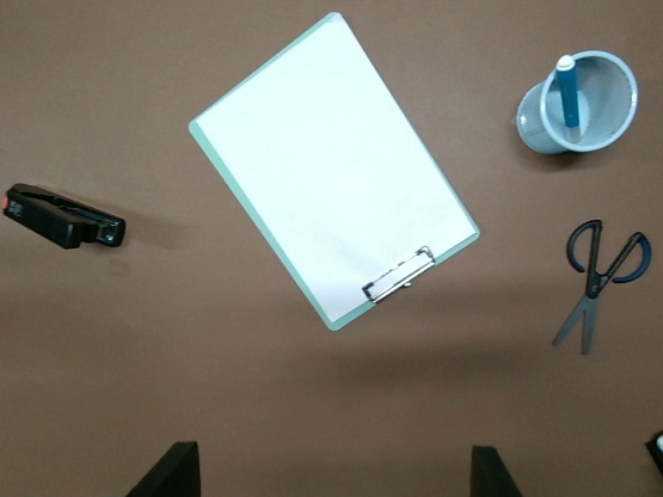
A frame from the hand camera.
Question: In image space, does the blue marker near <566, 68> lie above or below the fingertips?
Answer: Above.

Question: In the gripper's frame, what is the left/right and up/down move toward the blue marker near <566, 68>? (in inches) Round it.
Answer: Right by 7 in and up by 9 in.

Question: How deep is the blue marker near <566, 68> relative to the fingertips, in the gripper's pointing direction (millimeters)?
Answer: 270 mm.

